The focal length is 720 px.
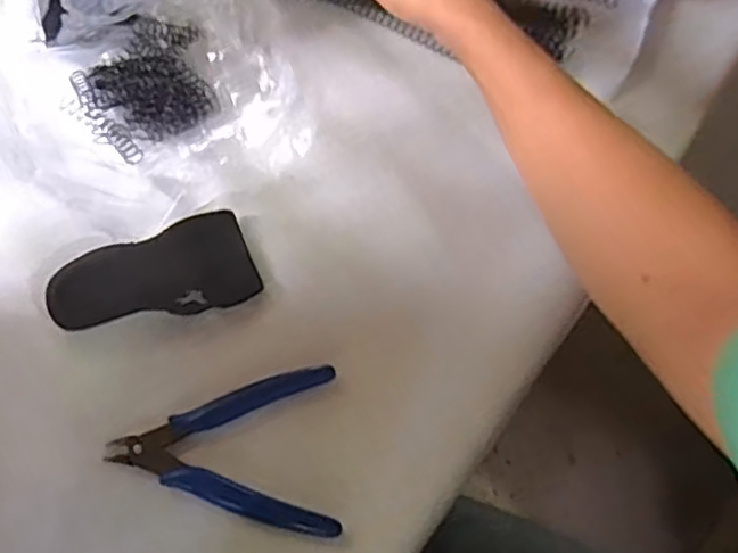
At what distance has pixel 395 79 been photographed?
511 millimetres

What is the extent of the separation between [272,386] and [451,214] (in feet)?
0.510

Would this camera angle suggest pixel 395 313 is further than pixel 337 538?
Yes

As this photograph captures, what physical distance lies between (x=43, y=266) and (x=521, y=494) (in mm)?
944

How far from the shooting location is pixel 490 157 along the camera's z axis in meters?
0.477

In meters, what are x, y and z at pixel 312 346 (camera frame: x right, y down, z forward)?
(-0.034, 0.039, 0.417)

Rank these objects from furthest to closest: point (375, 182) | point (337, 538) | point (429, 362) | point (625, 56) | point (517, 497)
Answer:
point (517, 497) > point (625, 56) > point (375, 182) > point (429, 362) > point (337, 538)

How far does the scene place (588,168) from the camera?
37.5cm

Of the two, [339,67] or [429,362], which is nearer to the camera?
[429,362]

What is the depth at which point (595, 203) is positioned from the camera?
37.1cm

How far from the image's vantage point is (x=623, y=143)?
1.243ft

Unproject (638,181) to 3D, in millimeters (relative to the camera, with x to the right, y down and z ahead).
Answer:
(126, -47, 364)

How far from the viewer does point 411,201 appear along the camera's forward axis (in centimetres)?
46.6

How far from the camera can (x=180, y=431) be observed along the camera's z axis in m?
0.386

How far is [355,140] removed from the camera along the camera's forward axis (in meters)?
0.484

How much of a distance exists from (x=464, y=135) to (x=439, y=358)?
0.156 metres

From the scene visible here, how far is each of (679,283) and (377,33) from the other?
0.285 m

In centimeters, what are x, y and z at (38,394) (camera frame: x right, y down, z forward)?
(-18.5, 6.6, 38.8)

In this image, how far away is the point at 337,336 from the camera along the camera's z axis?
421 mm

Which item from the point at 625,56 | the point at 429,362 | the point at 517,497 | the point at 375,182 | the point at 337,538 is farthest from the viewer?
the point at 517,497

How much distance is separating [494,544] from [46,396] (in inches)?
13.20

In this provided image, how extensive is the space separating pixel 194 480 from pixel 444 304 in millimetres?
171

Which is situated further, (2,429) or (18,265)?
(18,265)
